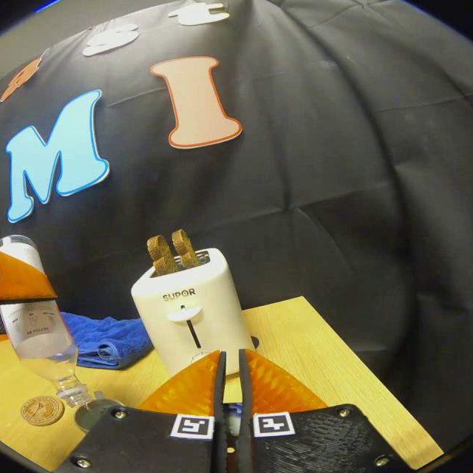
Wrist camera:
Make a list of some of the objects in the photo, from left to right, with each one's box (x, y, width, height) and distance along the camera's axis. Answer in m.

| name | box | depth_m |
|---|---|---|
| blue letter M | [5, 89, 104, 134] | 0.400 |
| blue towel | [61, 312, 91, 57] | 0.324 |
| white toaster | [132, 248, 122, 128] | 0.230 |

